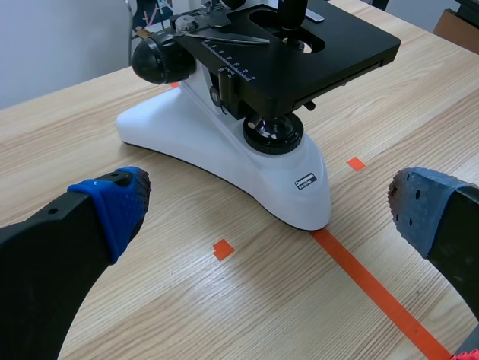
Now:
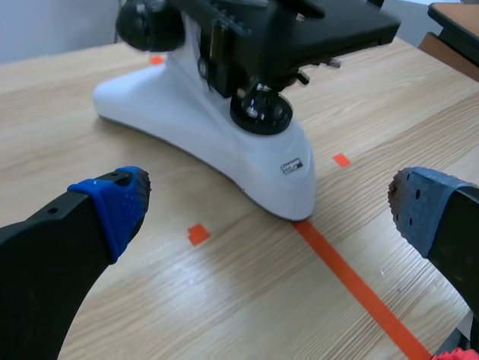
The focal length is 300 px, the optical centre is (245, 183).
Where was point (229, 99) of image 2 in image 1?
[241, 120]
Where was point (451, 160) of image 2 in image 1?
[471, 153]
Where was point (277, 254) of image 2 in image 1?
[298, 264]
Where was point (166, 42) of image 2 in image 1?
[179, 74]
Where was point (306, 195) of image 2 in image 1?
[322, 207]
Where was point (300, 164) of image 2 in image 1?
[314, 178]
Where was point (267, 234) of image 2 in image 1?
[287, 244]
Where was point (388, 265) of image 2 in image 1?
[407, 267]
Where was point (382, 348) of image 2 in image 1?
[402, 350]
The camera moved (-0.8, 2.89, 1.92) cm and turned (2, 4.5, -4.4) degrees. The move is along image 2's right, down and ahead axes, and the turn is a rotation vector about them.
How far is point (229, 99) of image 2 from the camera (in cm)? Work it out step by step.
Same point in image 1: (241, 120)
Lens distortion: small
Without the rotation = (241, 120) rotated by (-2, -4.5, 4.4) degrees = (222, 130)
Parallax in y = 130 - 99 = 31 px
Pixels from centre = 130 - 183 = -53 px
Depth = (focal length * move down - pixels from centre * move ahead) / parallax = (300 * 2.89 - (-53) * 1.92) / 31 = (867 - (-101.76)) / 31 = 968.76 / 31 = 31.3 cm
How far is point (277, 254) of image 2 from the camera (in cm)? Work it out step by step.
Same point in image 1: (298, 264)
Lens distortion: small
Without the rotation = (298, 264) rotated by (-2, -4.5, 4.4) degrees = (268, 277)
Parallax in y = 277 - 254 = 23 px
Pixels from centre = 277 - 183 = 94 px
Depth = (focal length * move down - pixels from centre * move ahead) / parallax = (300 * 2.89 - 94 * 1.92) / 23 = (867 - 180.48) / 23 = 686.52 / 23 = 29.8 cm
